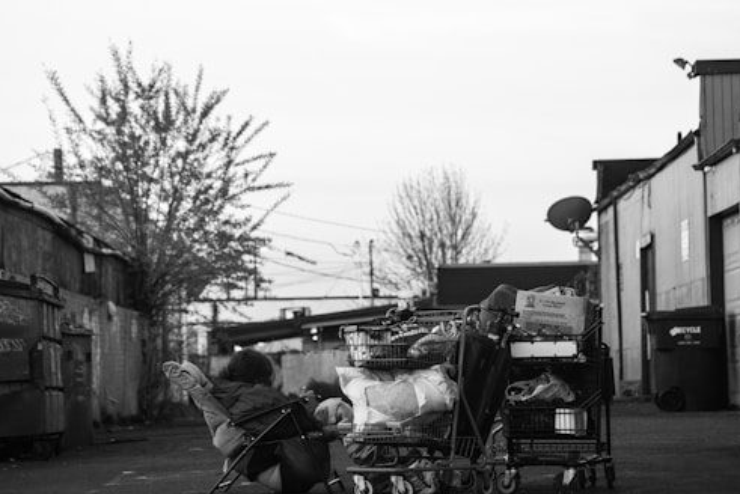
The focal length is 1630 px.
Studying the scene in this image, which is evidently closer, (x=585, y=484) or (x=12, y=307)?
(x=585, y=484)

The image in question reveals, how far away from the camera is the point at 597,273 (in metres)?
42.2

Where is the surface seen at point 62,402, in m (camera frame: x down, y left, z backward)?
(1.77, 3.49, -18.55)

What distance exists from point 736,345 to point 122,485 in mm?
13576

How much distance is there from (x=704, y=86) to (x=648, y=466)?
1394 centimetres

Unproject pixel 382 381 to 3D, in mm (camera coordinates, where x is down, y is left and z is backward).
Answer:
(937, -84, -11366)

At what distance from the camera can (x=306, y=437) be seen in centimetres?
1206

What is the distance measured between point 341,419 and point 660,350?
13042 mm

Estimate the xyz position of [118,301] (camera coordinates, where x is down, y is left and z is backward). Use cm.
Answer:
(114, 521, -3380)

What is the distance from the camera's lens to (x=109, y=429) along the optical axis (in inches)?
1102

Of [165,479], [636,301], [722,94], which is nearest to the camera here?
[165,479]

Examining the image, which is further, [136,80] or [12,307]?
[136,80]

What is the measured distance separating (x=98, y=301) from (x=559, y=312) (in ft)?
66.8

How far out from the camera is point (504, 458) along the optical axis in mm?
11770

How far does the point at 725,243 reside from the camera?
26036mm

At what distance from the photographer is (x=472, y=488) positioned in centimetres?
1203

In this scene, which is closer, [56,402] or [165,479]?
[165,479]

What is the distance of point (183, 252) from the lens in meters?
34.0

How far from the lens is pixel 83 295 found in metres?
29.8

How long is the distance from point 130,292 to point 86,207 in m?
2.08

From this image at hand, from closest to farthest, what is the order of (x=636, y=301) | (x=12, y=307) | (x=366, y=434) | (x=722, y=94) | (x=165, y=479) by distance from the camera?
(x=366, y=434) → (x=165, y=479) → (x=12, y=307) → (x=722, y=94) → (x=636, y=301)

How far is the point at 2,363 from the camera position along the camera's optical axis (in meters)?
17.0

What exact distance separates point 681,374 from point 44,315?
10.7 meters
